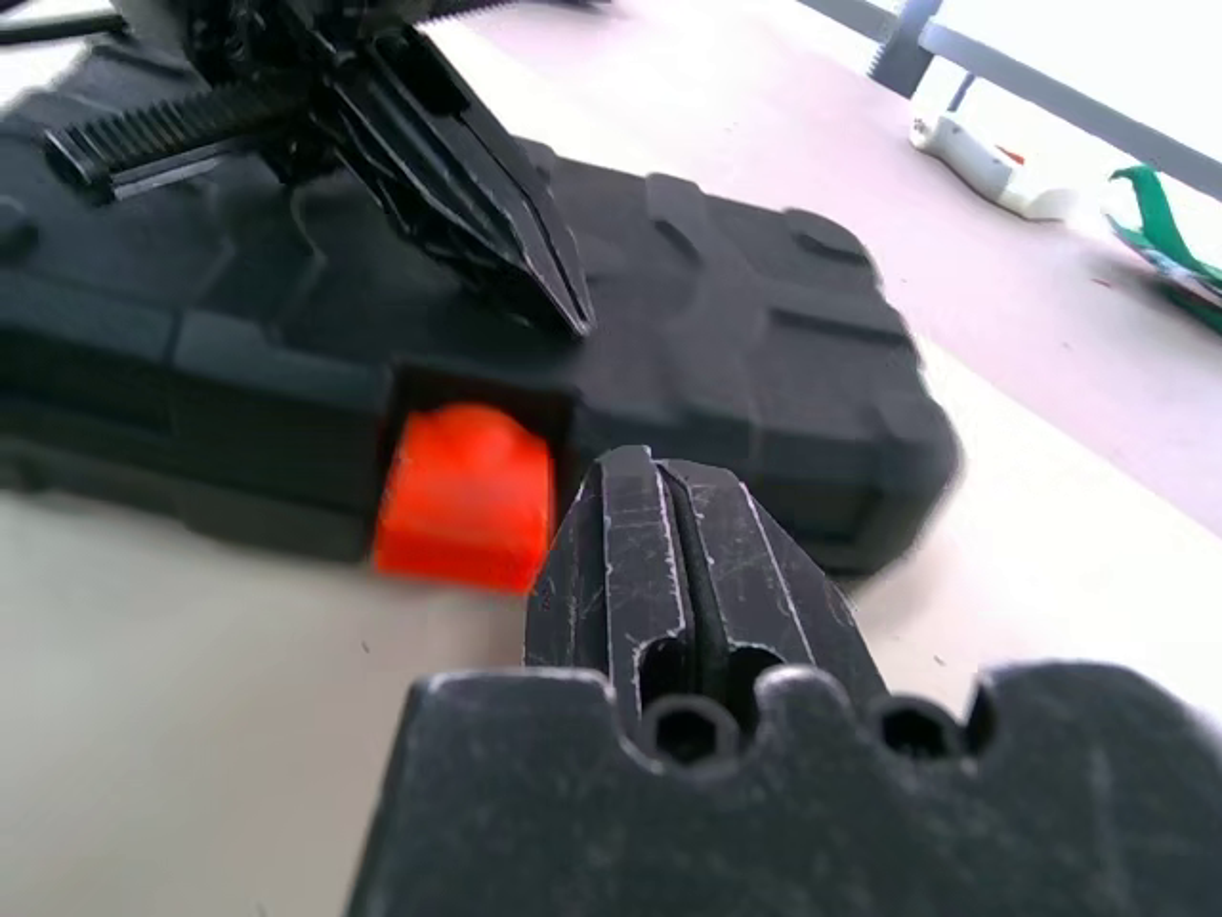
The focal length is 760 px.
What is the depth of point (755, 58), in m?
0.632
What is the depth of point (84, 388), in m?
0.141
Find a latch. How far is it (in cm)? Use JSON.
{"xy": [461, 497], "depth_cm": 13.6}
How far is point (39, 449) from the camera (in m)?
0.149
